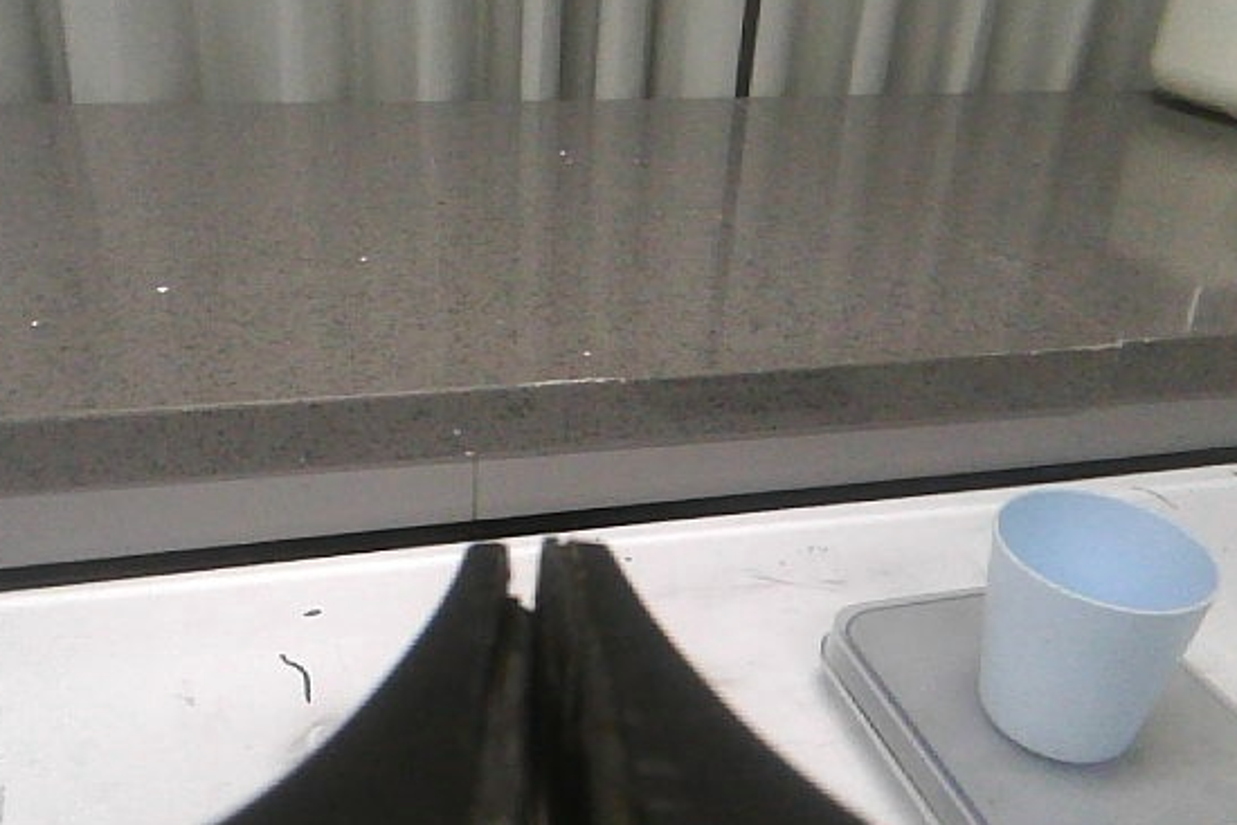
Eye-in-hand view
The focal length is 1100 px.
Query: Actual length of the cup, please.
A: 15.7 centimeters
B: 10.1 centimeters
C: 6.5 centimeters
D: 24.4 centimeters
Result: B
